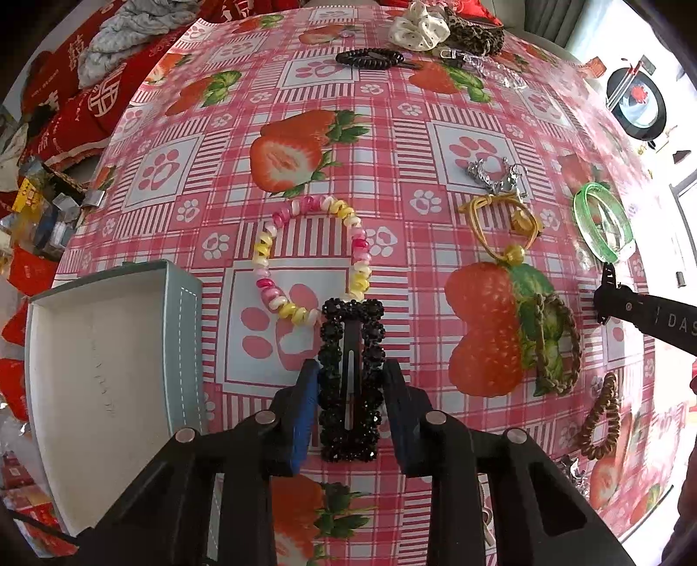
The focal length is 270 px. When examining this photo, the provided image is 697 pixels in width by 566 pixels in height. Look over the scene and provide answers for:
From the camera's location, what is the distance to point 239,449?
2.40 inches

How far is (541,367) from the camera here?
0.400 feet

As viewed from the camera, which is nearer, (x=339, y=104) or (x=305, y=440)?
(x=305, y=440)

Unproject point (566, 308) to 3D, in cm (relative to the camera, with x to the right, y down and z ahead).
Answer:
(13.4, 0.7, 12.8)

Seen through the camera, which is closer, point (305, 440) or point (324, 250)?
point (305, 440)

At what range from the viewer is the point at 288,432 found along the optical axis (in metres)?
0.072

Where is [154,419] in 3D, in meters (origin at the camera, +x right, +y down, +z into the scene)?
(-0.117, 0.072, 0.115)

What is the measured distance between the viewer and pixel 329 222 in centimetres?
14.6

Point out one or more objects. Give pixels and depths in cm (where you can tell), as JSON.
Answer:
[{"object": "black beaded hair clip", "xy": [350, 344], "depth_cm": 11.7}, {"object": "leopard scrunchie", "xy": [475, 32]}, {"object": "open grey box", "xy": [99, 347]}, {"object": "braided cord bracelet", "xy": [555, 344]}, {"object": "cream scrunchie", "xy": [417, 26]}, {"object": "pink-yellow bead bracelet", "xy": [310, 256]}]

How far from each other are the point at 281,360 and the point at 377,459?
0.070 meters

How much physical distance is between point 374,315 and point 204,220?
123mm

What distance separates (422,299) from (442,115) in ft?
0.514

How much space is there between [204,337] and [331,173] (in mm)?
123

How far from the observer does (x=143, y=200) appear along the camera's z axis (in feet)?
0.514

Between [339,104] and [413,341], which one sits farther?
[339,104]

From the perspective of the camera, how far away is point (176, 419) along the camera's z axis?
92 mm

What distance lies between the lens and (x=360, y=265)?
0.444ft

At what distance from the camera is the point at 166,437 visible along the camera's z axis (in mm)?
113
